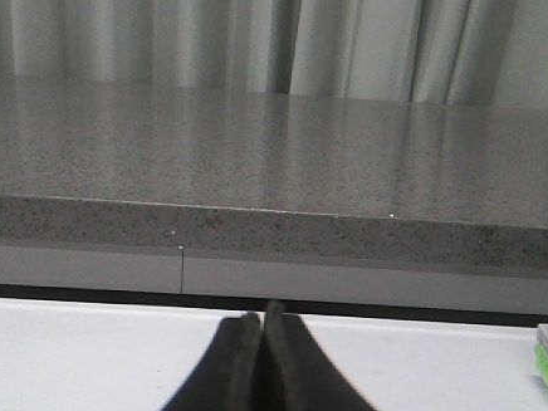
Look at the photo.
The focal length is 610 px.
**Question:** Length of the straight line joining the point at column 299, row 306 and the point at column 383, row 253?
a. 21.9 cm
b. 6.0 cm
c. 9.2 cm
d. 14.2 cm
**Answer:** c. 9.2 cm

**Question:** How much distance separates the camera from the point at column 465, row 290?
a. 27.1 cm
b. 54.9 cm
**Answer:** b. 54.9 cm

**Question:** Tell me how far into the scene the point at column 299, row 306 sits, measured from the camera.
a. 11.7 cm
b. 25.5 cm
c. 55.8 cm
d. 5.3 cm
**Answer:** c. 55.8 cm

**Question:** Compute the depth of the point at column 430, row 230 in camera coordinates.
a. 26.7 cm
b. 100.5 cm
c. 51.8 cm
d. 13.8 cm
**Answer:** c. 51.8 cm

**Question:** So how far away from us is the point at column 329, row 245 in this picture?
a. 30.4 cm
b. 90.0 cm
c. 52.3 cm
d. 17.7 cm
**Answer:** c. 52.3 cm

